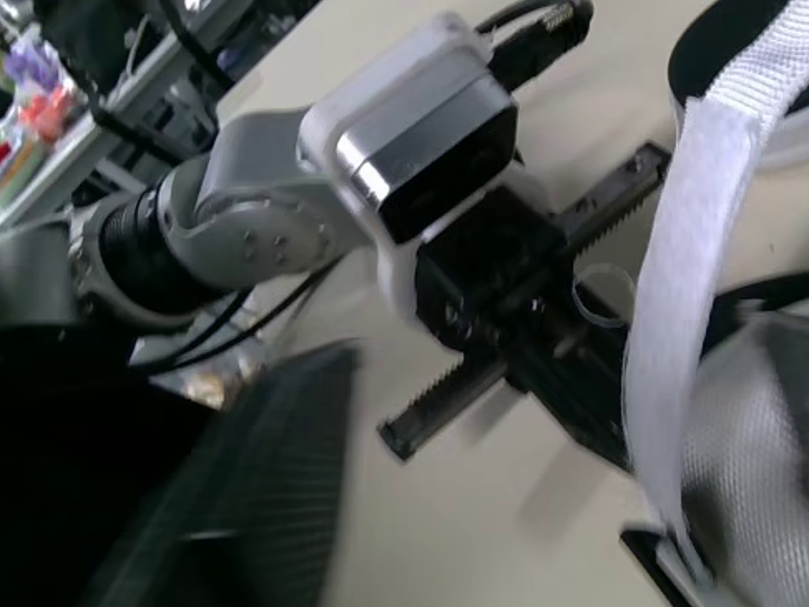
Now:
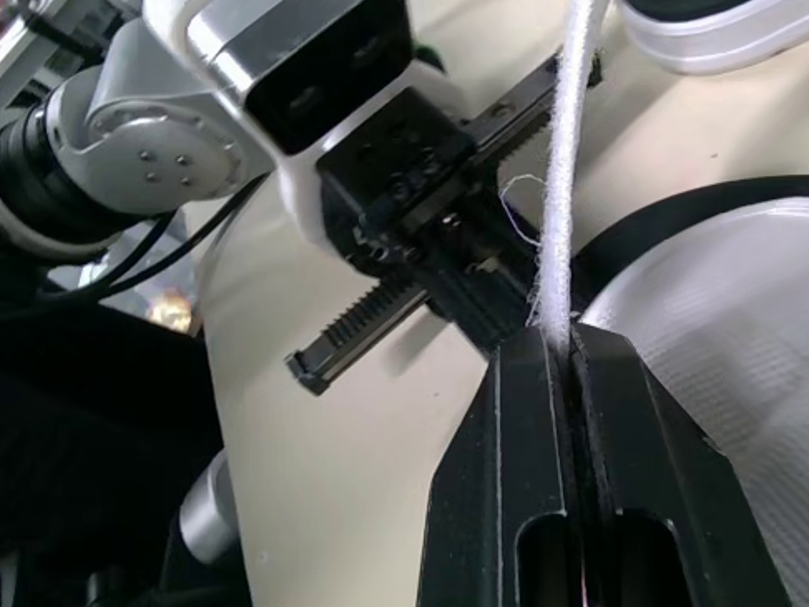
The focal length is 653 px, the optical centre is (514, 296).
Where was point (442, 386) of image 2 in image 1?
[519, 460]
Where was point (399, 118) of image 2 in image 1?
[494, 213]
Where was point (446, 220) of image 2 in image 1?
[534, 304]
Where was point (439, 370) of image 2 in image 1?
[516, 440]
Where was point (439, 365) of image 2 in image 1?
[516, 434]
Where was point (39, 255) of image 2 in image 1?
[135, 326]
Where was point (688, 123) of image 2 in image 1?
[747, 217]
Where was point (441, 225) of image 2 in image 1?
[529, 309]
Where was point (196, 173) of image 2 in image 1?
[290, 252]
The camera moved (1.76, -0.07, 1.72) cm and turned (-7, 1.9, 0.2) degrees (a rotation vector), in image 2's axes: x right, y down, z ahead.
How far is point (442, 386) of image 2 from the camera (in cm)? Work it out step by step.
Same point in image 1: (519, 460)
Lens distortion: small
With the camera's turn undone = (519, 460) rotated by (7, -1.9, -0.2) degrees = (498, 377)
Shift in x = 498 - 442 = 56 px
Pixels from centre = 498 - 514 = -16 px
Depth = (focal length · move right - pixels from centre · move ahead) / shift = (653 · 1.76 - (-16) · 1.72) / 56 = (1149.28 - (-27.52)) / 56 = 1176.8 / 56 = 21.0 cm
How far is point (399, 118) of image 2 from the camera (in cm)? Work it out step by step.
Same point in image 1: (494, 213)
Lens distortion: small
With the camera's turn undone = (494, 213) rotated by (7, -1.9, -0.2) degrees = (471, 130)
Shift in x = 471 - 399 = 72 px
Pixels from centre = 471 - 514 = -43 px
Depth = (focal length · move right - pixels from centre · move ahead) / shift = (653 · 1.76 - (-43) · 1.72) / 72 = (1149.28 - (-73.96)) / 72 = 1223.24 / 72 = 17.0 cm
